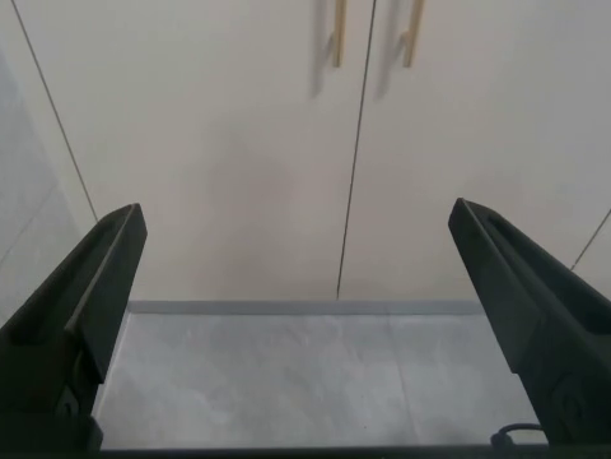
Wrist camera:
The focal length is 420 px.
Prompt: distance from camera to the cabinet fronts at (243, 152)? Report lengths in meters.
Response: Maybe 0.602 meters.

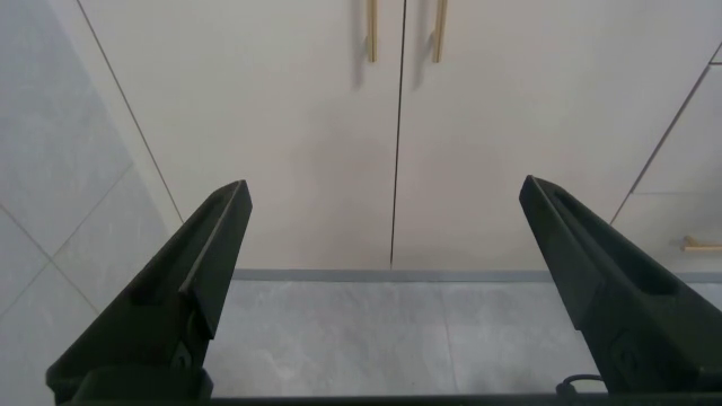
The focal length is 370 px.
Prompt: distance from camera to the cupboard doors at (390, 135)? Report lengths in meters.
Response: Maybe 0.591 meters.

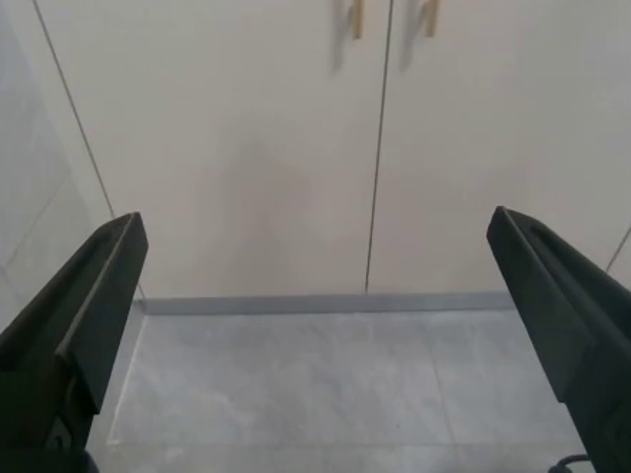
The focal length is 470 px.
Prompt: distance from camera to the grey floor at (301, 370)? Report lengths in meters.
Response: Maybe 0.880 meters.

